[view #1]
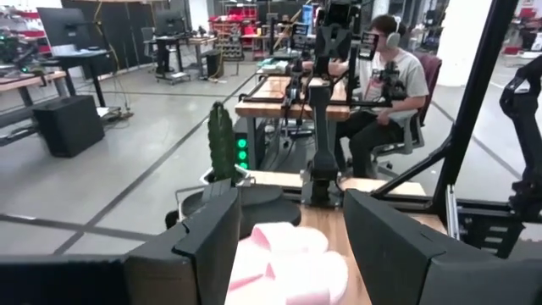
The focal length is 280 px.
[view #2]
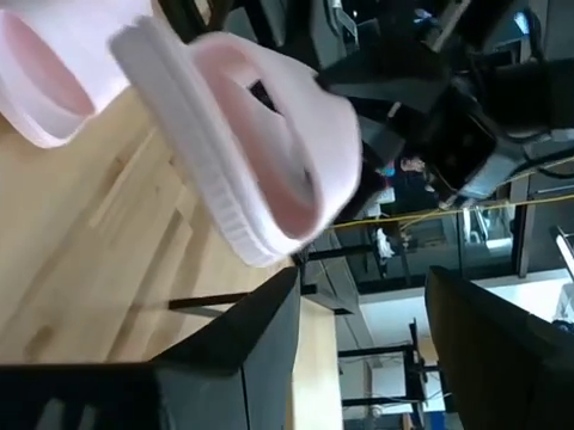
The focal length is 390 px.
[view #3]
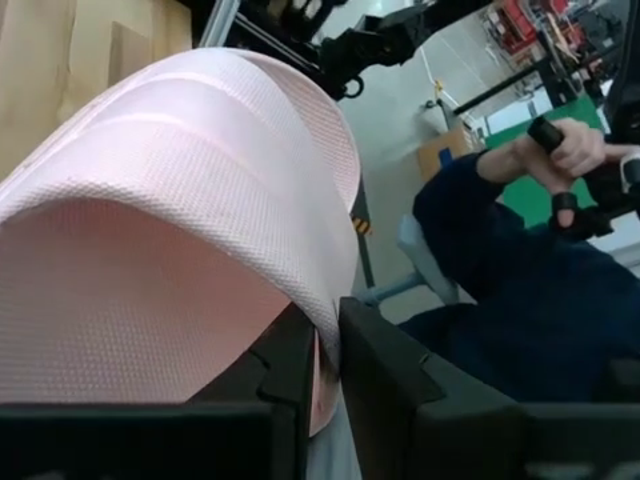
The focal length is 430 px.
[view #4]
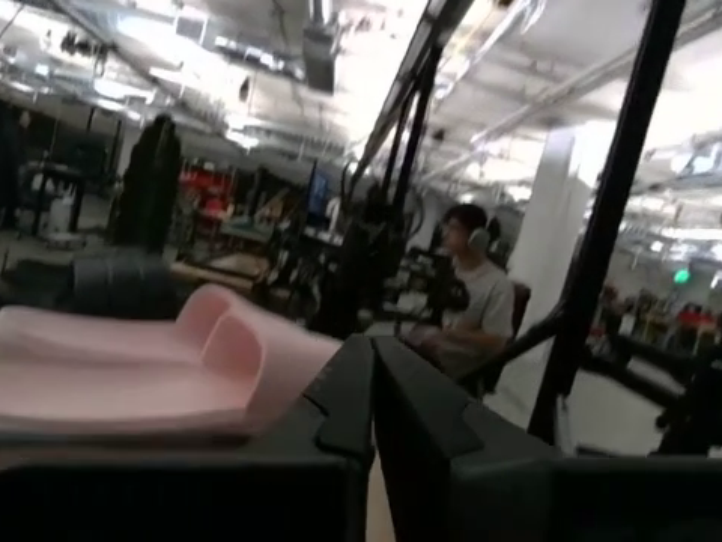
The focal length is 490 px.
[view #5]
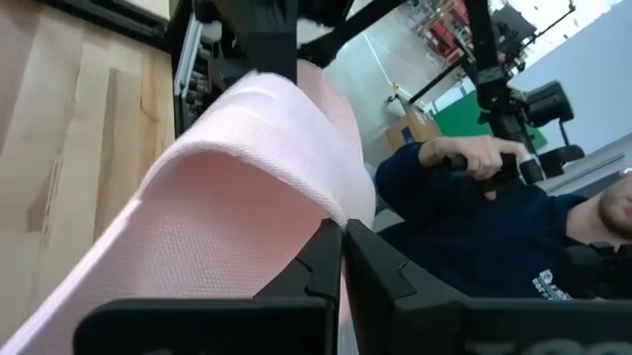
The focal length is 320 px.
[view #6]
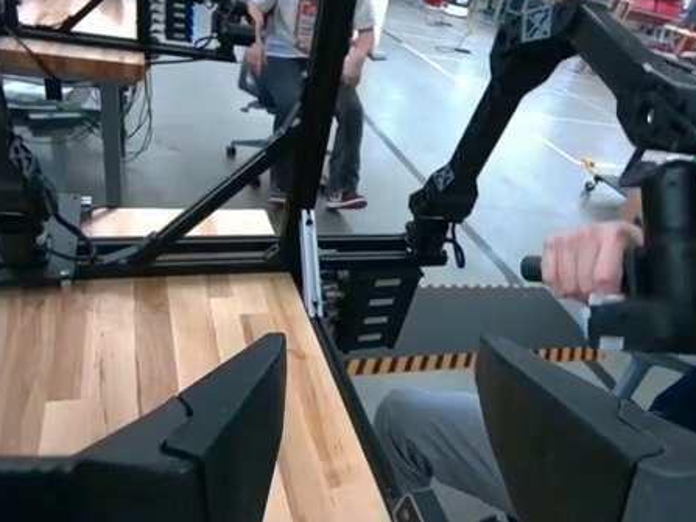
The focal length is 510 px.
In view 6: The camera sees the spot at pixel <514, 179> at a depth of 12 ft.
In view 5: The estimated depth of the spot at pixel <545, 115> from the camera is 2 ft.
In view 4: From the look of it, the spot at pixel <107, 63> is 18 ft from the camera.
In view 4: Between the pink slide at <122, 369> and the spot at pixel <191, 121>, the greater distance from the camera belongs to the spot at pixel <191, 121>.
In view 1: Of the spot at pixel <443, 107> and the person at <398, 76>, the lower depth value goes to the person at <398, 76>.
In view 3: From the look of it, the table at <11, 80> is 1 ft from the camera.
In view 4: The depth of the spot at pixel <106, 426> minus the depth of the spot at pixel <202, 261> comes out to -6 ft.
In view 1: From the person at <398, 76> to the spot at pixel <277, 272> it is 6 ft.
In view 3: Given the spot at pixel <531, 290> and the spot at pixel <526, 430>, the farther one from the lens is the spot at pixel <531, 290>.
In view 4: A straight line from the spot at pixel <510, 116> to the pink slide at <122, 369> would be 19 ft long.
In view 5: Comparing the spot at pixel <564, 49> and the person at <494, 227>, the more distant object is the spot at pixel <564, 49>.
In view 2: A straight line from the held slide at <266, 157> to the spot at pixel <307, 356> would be 1 ft long.
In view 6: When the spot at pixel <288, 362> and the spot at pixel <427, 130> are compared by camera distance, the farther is the spot at pixel <427, 130>.
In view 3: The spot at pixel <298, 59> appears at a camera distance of 2 ft.
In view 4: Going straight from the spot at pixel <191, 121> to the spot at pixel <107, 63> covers 4 ft.
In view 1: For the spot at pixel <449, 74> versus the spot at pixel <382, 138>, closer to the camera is the spot at pixel <382, 138>.
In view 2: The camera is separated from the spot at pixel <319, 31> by 3 ft.
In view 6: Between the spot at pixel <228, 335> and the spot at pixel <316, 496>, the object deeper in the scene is the spot at pixel <228, 335>.
